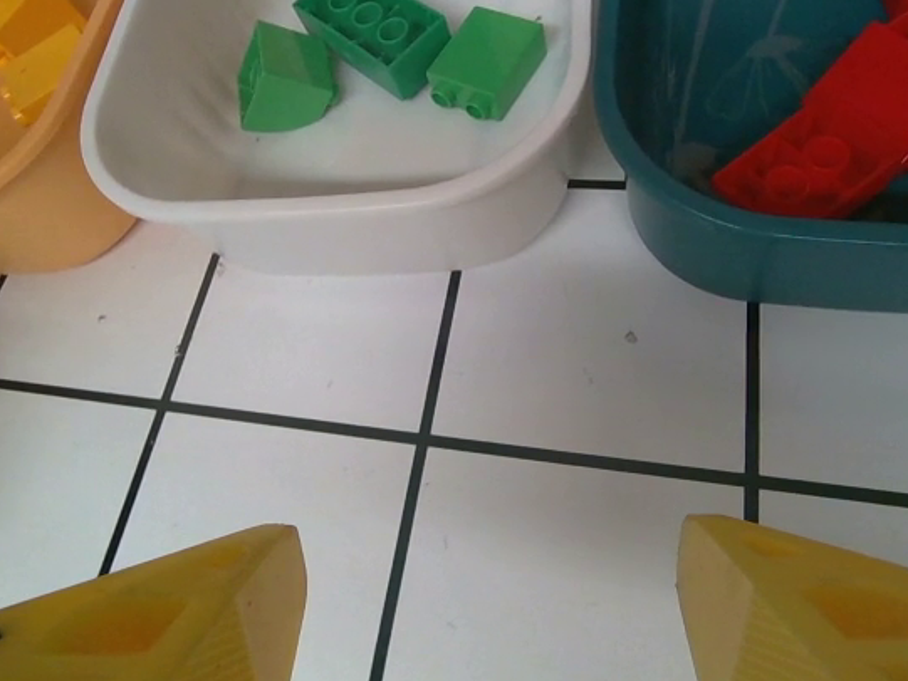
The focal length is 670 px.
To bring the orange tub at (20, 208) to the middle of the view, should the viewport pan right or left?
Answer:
Left
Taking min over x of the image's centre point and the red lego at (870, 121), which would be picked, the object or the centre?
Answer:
The centre
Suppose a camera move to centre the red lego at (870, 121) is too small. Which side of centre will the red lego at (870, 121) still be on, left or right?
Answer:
Right
